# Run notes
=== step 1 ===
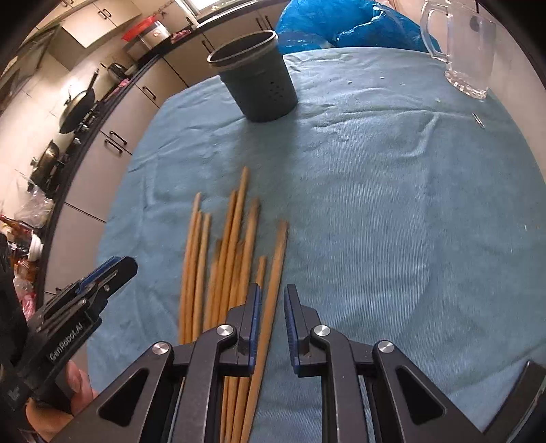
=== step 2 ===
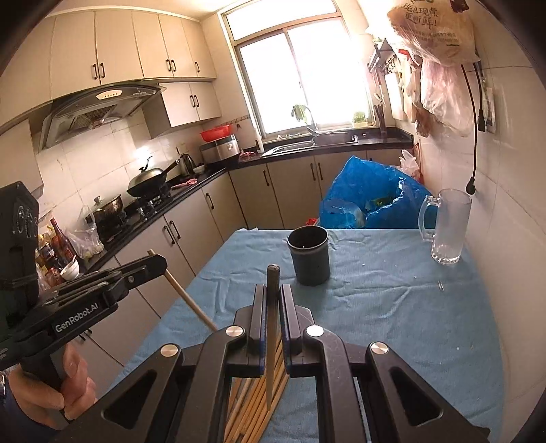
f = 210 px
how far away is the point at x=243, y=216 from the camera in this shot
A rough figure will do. 1.87 m
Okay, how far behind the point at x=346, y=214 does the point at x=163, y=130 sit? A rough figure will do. 0.66 m
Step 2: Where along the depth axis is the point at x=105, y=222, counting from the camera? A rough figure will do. 0.91 m
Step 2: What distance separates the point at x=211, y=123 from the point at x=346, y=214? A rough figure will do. 1.92 m
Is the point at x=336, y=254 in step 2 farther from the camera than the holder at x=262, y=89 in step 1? yes
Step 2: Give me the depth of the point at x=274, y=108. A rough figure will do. 1.81 m
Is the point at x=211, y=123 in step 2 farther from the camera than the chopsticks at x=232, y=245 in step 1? yes
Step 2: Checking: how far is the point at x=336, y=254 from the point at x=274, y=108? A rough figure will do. 1.88 m
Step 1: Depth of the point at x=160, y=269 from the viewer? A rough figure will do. 0.21 m
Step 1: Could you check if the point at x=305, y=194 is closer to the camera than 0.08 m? no
